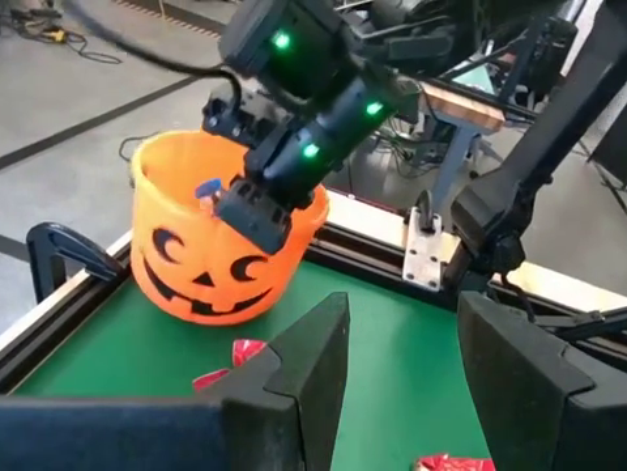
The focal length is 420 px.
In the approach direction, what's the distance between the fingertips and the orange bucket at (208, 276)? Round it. 8 in
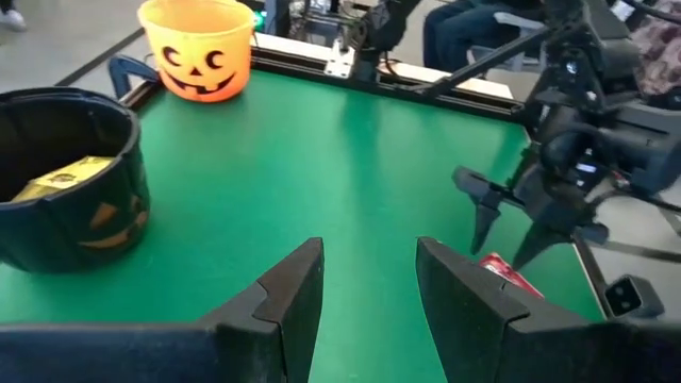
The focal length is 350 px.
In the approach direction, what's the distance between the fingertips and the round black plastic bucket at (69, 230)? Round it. 7 in
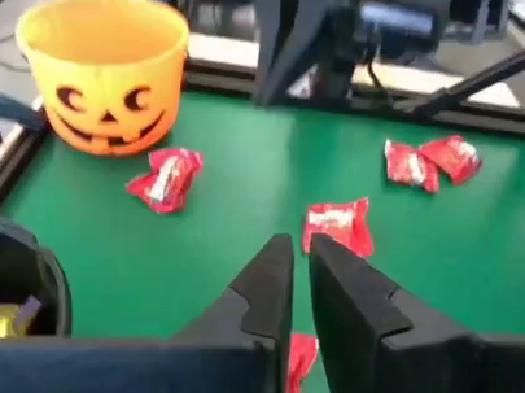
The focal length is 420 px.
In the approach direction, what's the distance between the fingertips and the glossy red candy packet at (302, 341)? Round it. 8 in
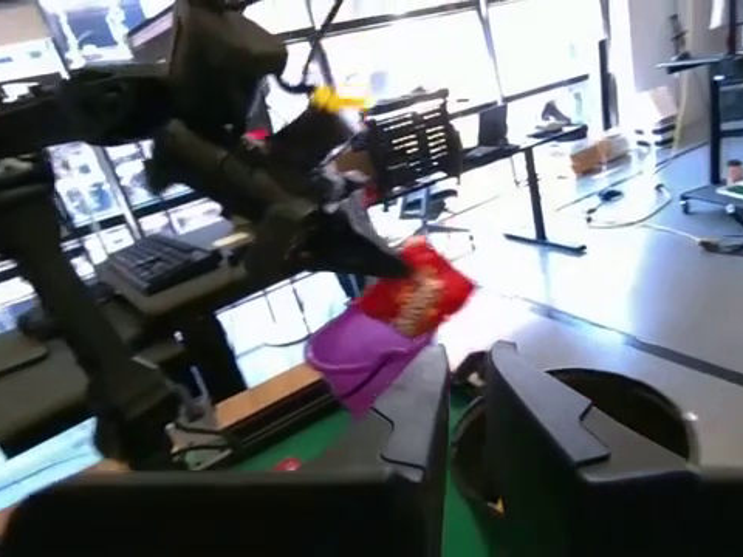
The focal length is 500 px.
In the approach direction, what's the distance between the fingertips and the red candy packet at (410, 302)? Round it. 11 in
